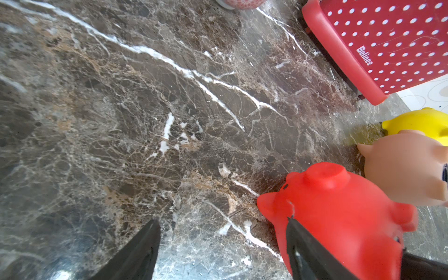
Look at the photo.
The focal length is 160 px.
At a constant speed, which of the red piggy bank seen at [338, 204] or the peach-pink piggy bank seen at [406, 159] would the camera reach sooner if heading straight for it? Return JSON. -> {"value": "the red piggy bank"}
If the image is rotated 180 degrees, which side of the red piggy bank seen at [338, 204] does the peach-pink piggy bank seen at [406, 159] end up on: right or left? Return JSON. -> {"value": "left"}
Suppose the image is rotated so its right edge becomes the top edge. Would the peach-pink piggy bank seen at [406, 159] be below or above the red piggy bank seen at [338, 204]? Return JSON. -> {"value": "above"}
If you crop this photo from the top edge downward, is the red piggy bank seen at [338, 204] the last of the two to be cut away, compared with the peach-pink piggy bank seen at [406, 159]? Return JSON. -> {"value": "yes"}
